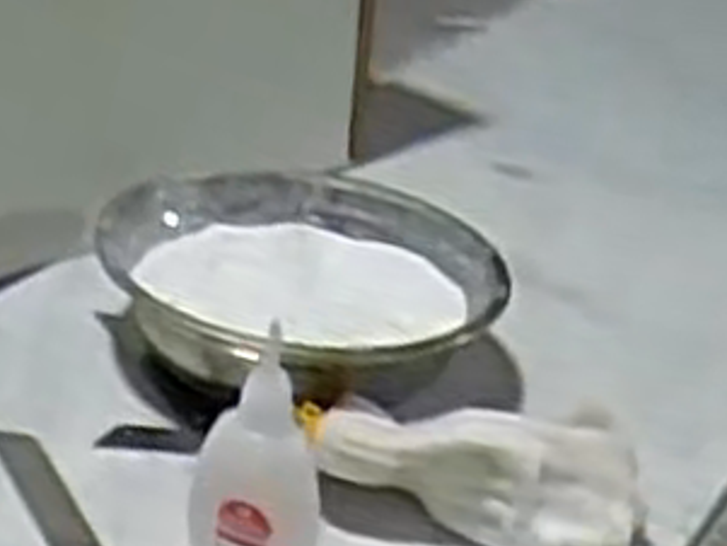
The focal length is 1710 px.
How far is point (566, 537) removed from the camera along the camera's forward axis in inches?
23.53

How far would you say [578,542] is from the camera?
1.957 ft

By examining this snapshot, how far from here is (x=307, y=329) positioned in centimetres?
73.6

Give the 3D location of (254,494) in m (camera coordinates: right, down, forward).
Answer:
(-0.036, 0.073, 0.562)

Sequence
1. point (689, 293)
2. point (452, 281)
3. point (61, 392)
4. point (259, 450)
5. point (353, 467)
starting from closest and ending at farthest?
point (259, 450) → point (353, 467) → point (61, 392) → point (452, 281) → point (689, 293)

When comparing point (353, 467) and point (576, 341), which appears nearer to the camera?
point (353, 467)

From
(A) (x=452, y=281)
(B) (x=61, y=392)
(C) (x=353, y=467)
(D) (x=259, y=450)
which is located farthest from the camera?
(A) (x=452, y=281)

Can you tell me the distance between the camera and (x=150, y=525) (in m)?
0.608

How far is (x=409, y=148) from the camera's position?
98.0 cm

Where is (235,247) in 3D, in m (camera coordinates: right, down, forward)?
(-0.058, -0.011, 0.772)

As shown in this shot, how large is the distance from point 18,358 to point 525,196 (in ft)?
1.189

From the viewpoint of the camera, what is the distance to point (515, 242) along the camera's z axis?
3.273ft

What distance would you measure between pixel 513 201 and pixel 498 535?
0.386 meters

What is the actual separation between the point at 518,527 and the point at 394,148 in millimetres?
412

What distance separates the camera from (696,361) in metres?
0.806

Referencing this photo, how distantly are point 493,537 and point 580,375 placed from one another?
0.631ft

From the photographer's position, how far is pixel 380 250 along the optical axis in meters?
0.781

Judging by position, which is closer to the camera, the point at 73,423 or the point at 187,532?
the point at 187,532

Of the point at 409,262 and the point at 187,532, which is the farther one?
the point at 409,262

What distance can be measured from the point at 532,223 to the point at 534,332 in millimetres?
201

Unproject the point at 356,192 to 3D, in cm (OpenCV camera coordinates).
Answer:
(-0.3, -3.7, 78.9)

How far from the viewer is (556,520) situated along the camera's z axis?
600 mm

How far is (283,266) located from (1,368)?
0.457 ft
